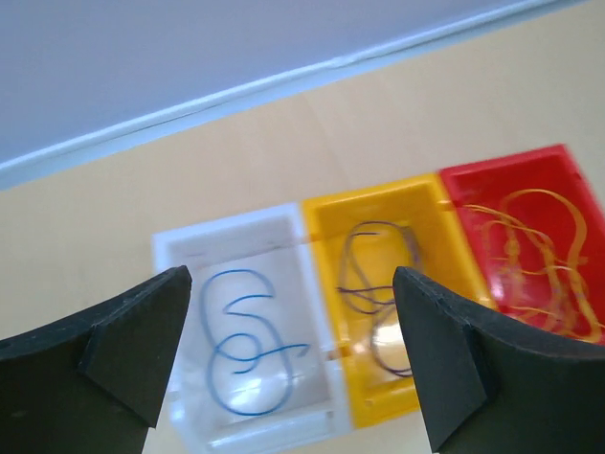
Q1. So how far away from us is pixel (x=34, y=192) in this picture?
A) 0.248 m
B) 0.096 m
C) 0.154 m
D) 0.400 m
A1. D)

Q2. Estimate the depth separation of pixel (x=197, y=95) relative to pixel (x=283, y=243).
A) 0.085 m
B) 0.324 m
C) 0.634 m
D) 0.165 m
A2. A)

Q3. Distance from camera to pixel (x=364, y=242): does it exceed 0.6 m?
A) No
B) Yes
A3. A)

